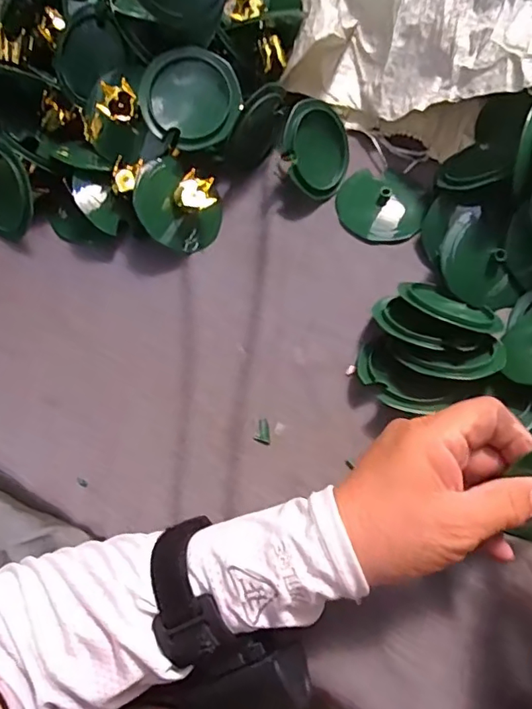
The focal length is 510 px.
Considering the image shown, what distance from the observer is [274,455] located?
35.2 cm

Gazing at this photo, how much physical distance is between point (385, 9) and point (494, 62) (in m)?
0.14

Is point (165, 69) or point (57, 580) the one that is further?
point (165, 69)

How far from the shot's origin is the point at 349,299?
1.332 feet

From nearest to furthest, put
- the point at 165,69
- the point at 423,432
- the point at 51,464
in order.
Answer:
the point at 423,432 → the point at 51,464 → the point at 165,69

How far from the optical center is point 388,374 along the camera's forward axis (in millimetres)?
356

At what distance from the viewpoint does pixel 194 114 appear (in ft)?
1.30

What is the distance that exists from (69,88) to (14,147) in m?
0.07

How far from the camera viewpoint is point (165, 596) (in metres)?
0.26

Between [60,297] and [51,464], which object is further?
[60,297]

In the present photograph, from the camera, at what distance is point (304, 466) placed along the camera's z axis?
350mm

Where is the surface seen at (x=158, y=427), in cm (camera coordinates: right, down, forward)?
(-7.5, 5.1, 35.9)

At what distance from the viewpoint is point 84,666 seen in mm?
255

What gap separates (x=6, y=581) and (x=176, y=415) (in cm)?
14.0

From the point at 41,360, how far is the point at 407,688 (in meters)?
0.32

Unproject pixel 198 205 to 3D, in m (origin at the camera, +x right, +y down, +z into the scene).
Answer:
(-0.052, -0.115, 0.394)

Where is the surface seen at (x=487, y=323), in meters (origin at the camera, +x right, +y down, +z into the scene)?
(0.157, -0.022, 0.364)

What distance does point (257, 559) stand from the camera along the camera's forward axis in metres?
0.25

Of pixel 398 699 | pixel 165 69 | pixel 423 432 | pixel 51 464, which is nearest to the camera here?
pixel 423 432

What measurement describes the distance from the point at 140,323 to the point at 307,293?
0.13m

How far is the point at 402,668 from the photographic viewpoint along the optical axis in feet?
0.98

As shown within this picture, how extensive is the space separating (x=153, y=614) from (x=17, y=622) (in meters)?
0.07
